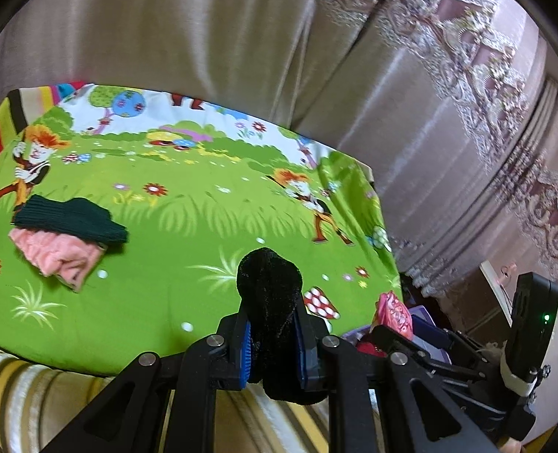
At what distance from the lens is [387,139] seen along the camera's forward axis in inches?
26.13

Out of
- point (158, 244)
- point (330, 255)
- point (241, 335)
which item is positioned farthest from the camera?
point (330, 255)

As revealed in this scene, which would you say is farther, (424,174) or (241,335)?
(424,174)

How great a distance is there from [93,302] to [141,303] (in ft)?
0.18

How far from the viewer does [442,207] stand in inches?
36.07

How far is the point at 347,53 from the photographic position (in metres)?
0.47

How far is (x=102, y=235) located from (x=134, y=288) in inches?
2.60

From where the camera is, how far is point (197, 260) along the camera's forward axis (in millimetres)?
266

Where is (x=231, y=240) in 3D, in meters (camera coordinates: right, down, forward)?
(-0.068, 0.020, 0.318)

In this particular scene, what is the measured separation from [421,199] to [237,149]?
0.80m

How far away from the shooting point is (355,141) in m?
0.70

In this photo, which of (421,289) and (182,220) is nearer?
(182,220)

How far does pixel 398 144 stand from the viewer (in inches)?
26.50

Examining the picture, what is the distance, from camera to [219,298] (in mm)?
244

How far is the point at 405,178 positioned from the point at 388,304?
781 millimetres

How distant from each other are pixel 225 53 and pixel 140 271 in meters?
0.53

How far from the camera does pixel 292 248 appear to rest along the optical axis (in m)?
0.37

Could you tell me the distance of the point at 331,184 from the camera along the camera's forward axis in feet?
1.94

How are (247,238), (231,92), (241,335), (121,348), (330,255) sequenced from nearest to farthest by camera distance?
1. (241,335)
2. (121,348)
3. (247,238)
4. (330,255)
5. (231,92)

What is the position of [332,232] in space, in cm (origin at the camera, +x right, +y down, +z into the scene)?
(10.9, 1.2, 45.8)

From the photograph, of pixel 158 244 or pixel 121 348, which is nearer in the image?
pixel 121 348

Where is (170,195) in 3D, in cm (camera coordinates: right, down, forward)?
(-16.9, -4.9, 32.5)

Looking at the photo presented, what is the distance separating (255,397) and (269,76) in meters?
0.66
